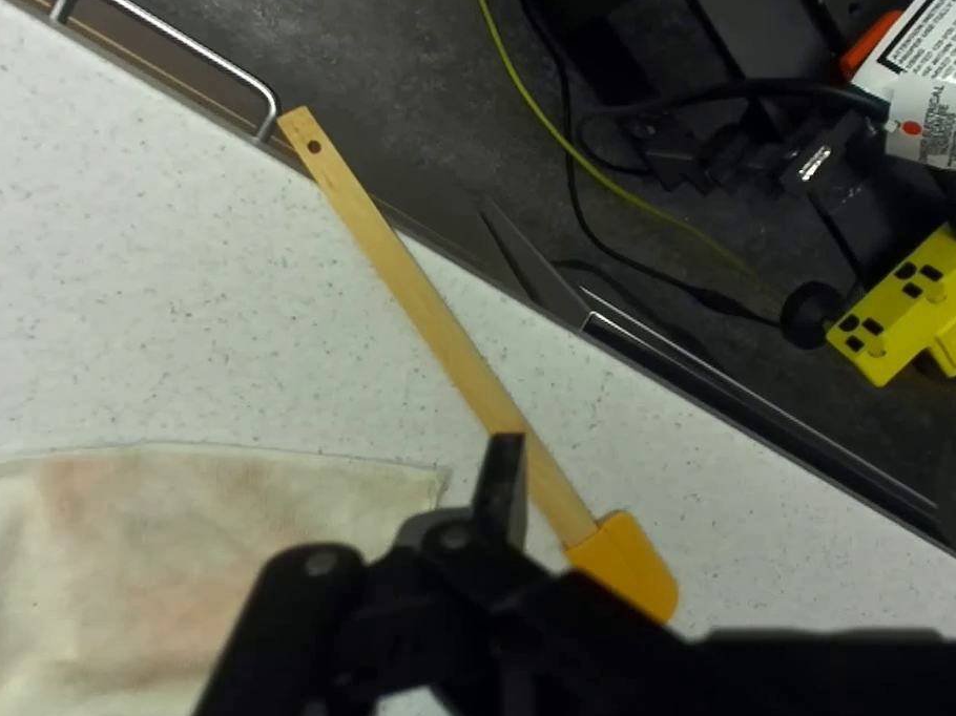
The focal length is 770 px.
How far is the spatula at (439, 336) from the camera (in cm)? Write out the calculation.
Real size ≈ 26.3 cm
Edge pixels: (302, 165), (665, 619)
Size in the image = √((665 - 302)² + (619 - 165)²) = 581 px
Distance from the camera = focal length × real size / size in the image = 770 × 26.3 / 581 = 34.9 cm
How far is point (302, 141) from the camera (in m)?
0.291
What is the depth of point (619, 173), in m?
1.114
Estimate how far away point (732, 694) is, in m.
0.075
